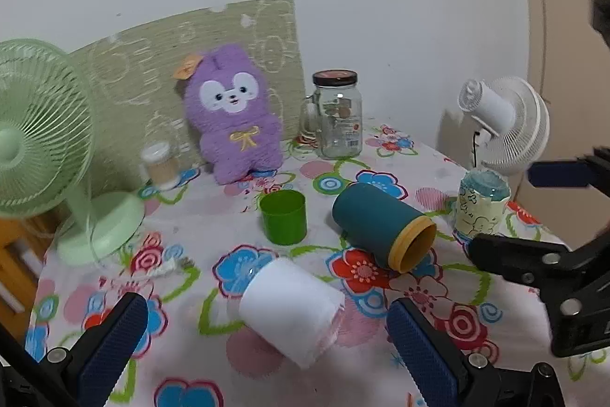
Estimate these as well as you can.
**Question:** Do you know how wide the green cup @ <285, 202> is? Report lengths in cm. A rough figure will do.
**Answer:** About 5cm, judging by the image.

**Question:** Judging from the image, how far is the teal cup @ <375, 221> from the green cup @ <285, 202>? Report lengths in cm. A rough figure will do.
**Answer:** Around 11cm, point to point.

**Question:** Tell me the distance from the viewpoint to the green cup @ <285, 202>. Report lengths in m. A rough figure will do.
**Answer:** The depth is 0.34m.

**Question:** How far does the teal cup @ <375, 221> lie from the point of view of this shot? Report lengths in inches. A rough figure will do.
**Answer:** Roughly 11in.

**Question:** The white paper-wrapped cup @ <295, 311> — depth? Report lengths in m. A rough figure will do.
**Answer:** Maybe 0.19m.

